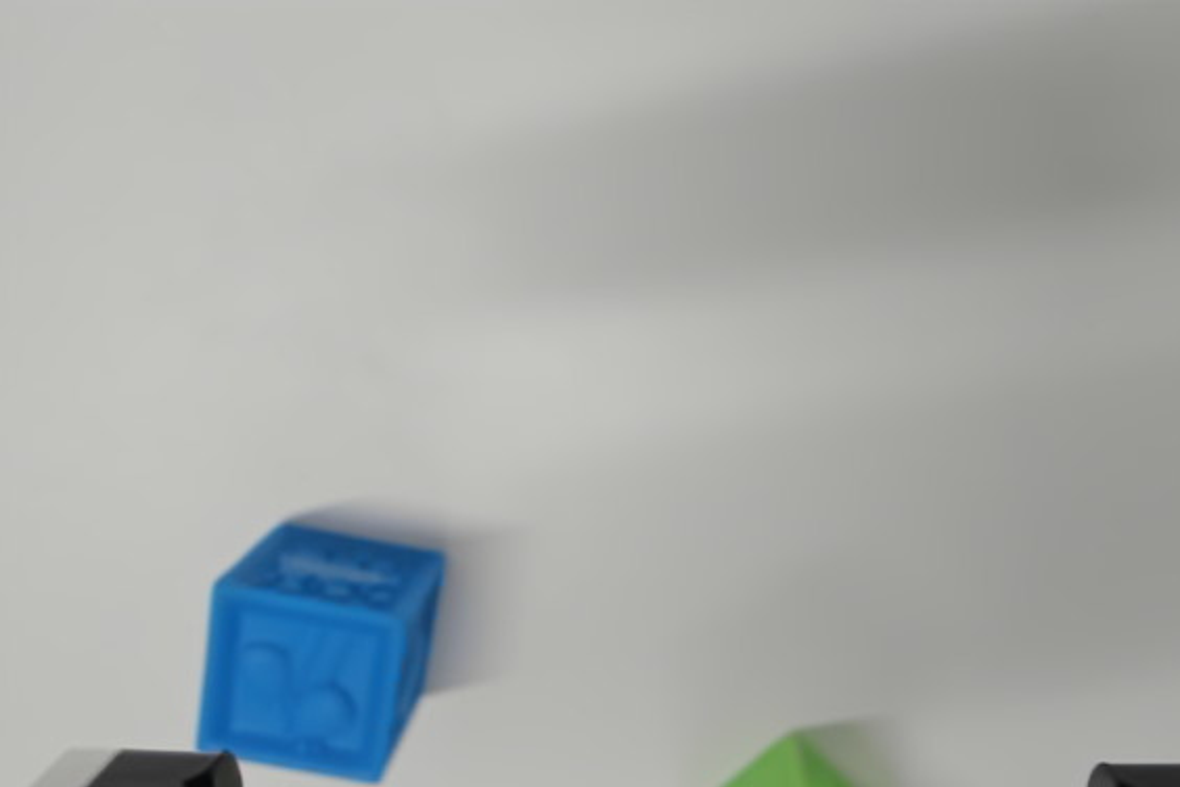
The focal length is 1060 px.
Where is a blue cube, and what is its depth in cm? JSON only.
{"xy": [323, 618], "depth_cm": 29.8}
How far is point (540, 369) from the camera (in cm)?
32.6
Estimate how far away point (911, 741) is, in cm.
36.4
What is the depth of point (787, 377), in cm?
32.6
